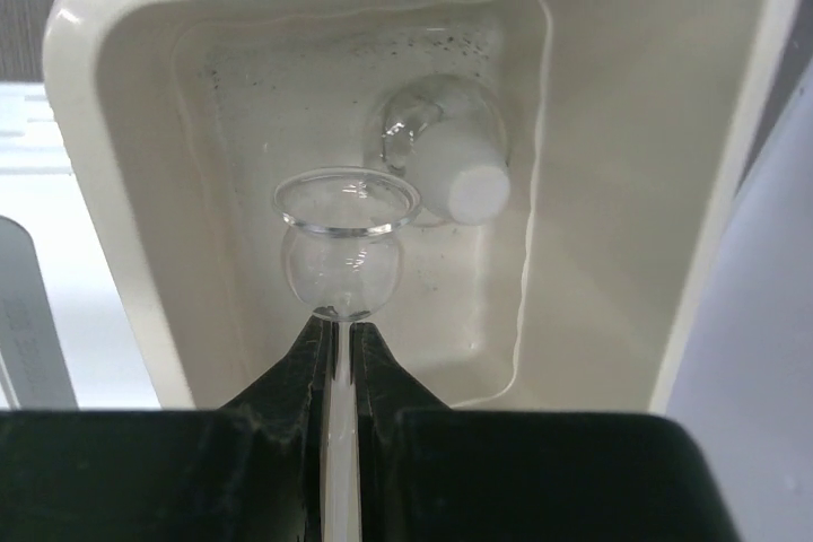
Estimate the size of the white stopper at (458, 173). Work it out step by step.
Real span ≈ 4.1 cm
Edges: (426, 207), (491, 141)
Span in the image = √((491 - 426)² + (207 - 141)²) = 93 px
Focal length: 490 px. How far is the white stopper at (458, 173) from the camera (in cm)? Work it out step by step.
Depth = focal length × real span / span in the image = 490 × 4.1 / 93 = 21.6 cm
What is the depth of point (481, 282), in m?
0.347
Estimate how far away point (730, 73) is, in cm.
15.9
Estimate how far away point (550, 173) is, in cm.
26.2
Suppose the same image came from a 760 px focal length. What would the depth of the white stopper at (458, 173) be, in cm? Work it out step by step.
Depth = focal length × real span / span in the image = 760 × 4.1 / 93 = 33.5 cm
